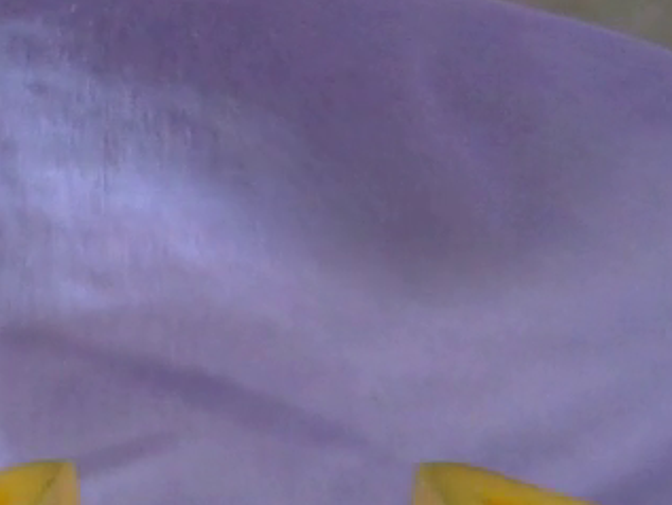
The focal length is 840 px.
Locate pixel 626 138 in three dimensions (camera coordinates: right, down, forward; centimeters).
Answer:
(4.4, -1.8, 13.2)

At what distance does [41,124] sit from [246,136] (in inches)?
1.09

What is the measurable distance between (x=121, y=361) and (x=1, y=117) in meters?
0.041

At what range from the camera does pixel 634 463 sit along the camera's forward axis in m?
0.161

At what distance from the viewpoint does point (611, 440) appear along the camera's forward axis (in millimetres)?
157

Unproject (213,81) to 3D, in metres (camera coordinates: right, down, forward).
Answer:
(-0.016, -0.023, 0.109)

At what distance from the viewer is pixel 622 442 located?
158 millimetres

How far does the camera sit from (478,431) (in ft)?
0.485

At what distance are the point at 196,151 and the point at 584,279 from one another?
0.224 ft

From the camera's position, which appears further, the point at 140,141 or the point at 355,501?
the point at 355,501

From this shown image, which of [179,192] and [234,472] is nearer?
[179,192]

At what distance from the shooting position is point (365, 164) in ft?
0.400

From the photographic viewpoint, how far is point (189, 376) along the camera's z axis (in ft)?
0.417

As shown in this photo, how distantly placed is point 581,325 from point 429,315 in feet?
0.090

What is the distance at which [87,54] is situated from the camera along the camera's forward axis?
0.102 meters

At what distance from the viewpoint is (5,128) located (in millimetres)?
103

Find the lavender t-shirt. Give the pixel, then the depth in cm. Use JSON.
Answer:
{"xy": [297, 213], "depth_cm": 12.0}
